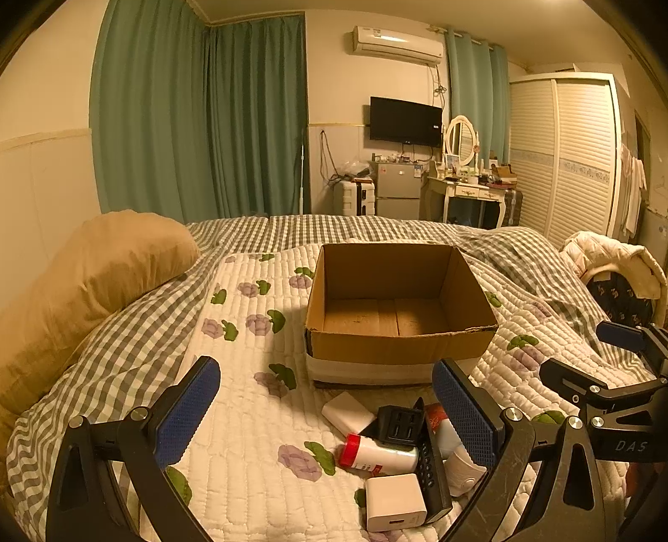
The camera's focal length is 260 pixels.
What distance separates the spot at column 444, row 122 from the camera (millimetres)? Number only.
2172
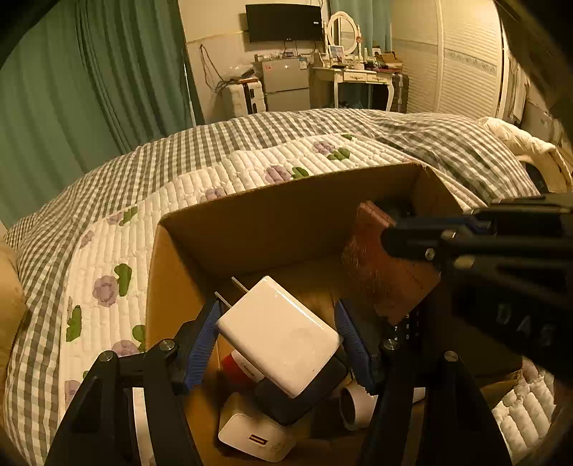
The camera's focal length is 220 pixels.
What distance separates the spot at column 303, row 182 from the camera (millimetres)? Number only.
146
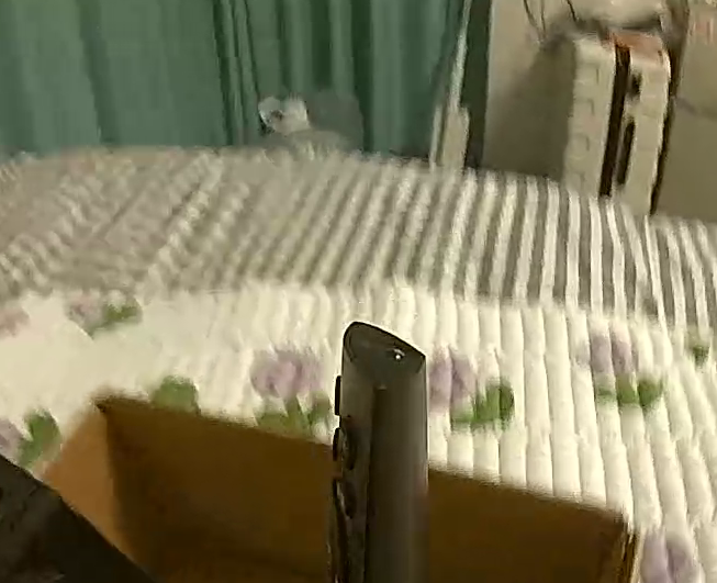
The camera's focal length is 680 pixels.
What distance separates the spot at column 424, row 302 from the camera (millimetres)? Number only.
465
